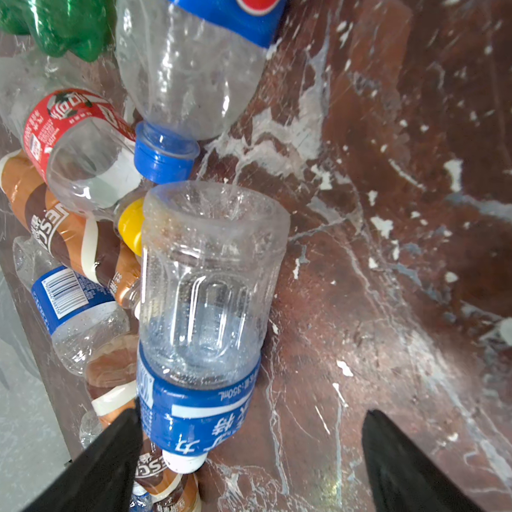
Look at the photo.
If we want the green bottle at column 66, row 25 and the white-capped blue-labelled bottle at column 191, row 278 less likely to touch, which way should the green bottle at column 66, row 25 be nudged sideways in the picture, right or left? left
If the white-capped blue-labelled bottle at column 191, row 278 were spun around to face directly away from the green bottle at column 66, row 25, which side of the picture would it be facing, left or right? right
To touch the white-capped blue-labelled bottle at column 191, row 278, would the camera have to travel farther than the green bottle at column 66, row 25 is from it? no
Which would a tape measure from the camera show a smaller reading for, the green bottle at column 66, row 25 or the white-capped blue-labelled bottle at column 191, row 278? the white-capped blue-labelled bottle
